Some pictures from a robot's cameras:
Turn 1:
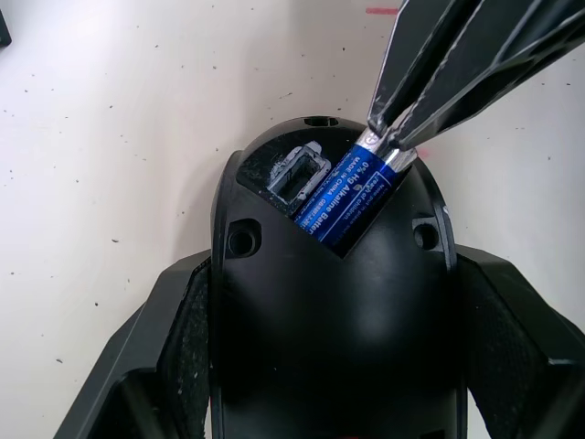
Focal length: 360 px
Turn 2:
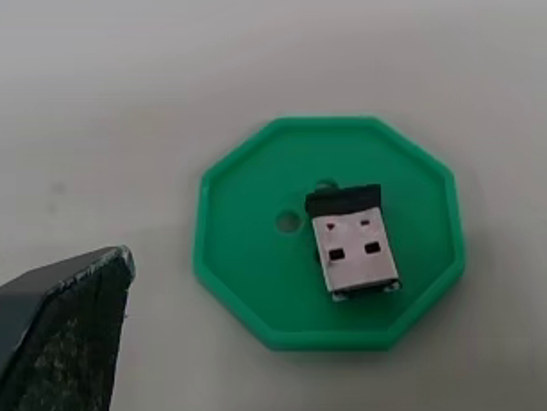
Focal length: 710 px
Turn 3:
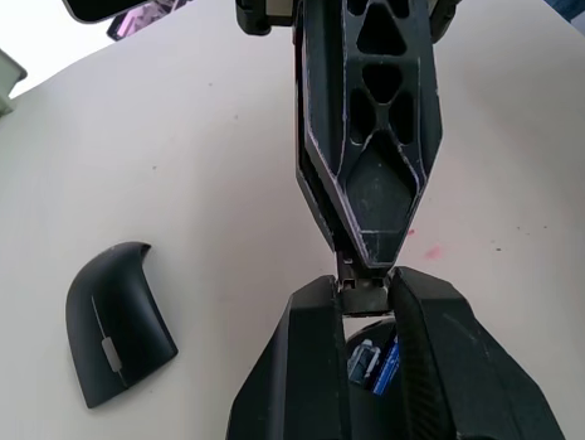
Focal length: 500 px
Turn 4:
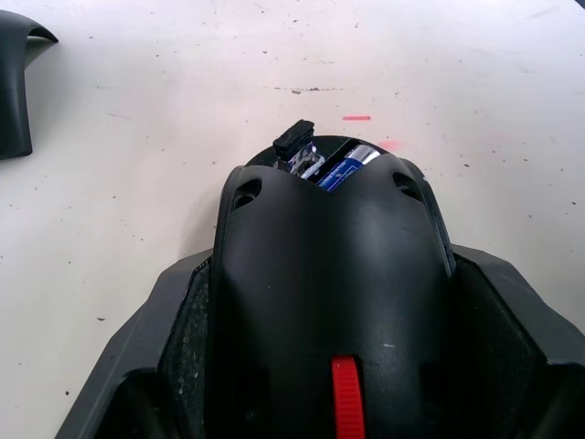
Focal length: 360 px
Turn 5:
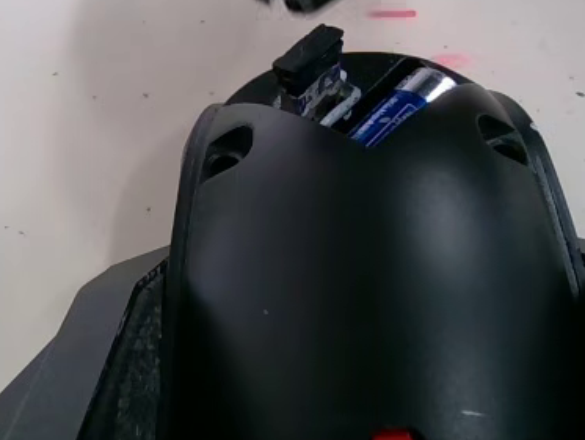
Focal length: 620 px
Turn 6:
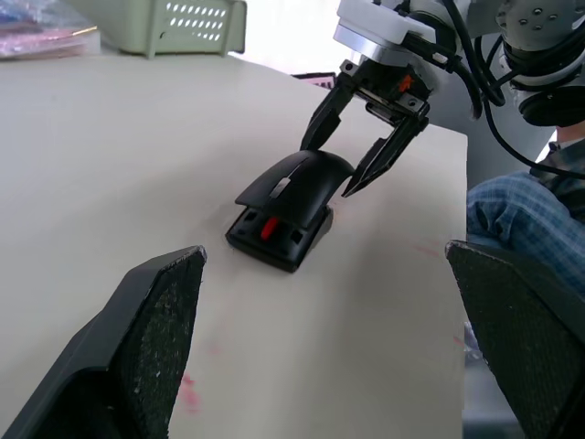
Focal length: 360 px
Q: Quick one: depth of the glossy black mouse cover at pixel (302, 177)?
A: 26.4 centimeters.
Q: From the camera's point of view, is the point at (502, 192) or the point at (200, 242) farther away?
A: The point at (502, 192).
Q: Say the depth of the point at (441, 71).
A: 23.9 centimeters.
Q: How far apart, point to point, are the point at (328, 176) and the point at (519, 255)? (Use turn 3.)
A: 14.5 centimeters.
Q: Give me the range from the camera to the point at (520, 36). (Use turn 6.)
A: 27.5 centimeters.
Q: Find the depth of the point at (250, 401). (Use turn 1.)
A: 7.5 centimeters.
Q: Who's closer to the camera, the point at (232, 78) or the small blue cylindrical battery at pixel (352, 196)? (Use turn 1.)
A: The small blue cylindrical battery at pixel (352, 196).
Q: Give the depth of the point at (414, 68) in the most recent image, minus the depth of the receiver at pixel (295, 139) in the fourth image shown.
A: 12.1 centimeters.
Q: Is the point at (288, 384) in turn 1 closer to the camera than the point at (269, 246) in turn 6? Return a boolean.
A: True
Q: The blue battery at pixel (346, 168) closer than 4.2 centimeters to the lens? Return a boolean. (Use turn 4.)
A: False
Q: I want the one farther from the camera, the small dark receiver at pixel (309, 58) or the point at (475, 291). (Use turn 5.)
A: The small dark receiver at pixel (309, 58).
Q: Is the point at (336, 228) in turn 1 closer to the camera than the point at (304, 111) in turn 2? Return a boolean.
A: True
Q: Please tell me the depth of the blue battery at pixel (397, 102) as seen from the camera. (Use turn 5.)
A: 9.8 centimeters.
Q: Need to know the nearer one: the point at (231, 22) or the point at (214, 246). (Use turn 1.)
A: The point at (214, 246).
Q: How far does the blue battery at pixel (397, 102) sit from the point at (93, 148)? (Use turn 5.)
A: 6.4 centimeters.
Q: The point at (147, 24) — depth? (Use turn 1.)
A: 12.0 centimeters.
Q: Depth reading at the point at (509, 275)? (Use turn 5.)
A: 8.0 centimeters.
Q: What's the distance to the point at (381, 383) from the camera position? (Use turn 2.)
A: 11.0 centimeters.
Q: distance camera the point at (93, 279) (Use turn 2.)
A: 8.8 centimeters.
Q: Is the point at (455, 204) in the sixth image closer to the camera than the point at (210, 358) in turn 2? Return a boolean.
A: False
